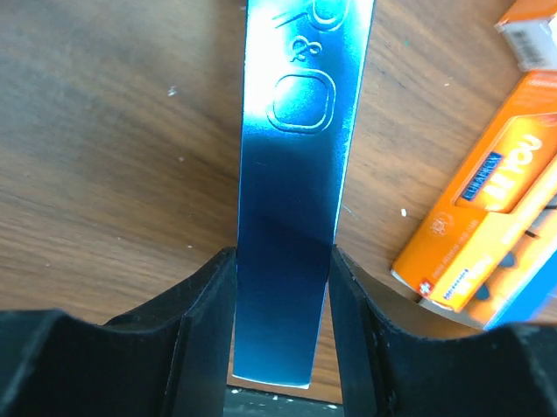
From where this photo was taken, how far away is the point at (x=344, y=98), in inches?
4.7 in

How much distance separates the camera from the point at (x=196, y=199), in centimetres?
17.6 cm

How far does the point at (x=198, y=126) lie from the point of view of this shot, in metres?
0.162 m

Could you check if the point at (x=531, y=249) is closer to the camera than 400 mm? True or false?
true

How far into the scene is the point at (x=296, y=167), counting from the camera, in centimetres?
12.8 cm

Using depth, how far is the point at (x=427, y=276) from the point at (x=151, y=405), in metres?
0.183 m

